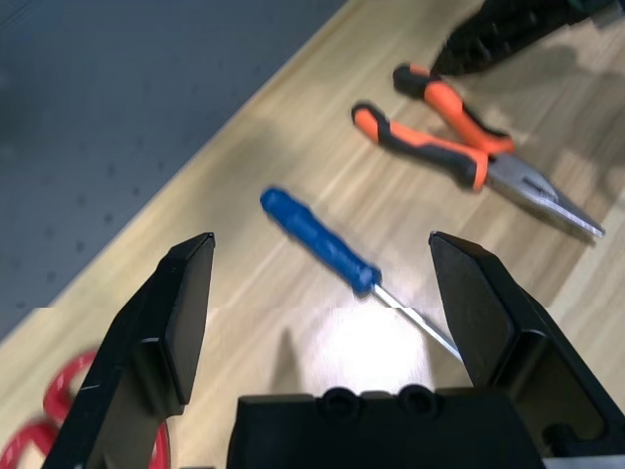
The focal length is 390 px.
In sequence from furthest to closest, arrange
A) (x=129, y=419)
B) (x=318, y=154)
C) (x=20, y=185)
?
1. (x=318, y=154)
2. (x=20, y=185)
3. (x=129, y=419)

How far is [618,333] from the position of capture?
0.20 m

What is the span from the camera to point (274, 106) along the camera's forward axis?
0.29 m

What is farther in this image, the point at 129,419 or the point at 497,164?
the point at 497,164

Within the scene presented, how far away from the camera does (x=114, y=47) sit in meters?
0.19

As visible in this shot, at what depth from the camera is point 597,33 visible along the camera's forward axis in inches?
10.86

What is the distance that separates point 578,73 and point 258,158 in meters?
0.23

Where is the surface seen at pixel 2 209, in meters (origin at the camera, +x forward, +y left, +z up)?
(0.180, 0.146, 0.013)

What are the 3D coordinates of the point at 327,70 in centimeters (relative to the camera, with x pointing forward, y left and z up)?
(30.2, -1.2, 13.0)

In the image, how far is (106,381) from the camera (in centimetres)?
6.9

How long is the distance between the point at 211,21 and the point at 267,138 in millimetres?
82

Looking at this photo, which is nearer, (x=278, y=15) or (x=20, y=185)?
(x=20, y=185)

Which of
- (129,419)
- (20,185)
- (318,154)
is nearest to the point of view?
(129,419)

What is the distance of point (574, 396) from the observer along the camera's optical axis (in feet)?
0.23

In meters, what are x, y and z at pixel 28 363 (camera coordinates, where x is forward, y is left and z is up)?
(0.240, 0.178, -0.080)

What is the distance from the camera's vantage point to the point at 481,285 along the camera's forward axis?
0.315 feet

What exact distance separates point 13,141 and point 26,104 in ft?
0.06

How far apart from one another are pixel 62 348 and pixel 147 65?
0.590 feet

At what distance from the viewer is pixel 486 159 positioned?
0.790 feet

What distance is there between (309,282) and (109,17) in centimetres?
17.0

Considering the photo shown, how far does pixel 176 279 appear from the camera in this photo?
0.10 metres

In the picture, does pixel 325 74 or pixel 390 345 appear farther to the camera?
pixel 325 74

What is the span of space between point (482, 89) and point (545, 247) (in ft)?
0.41
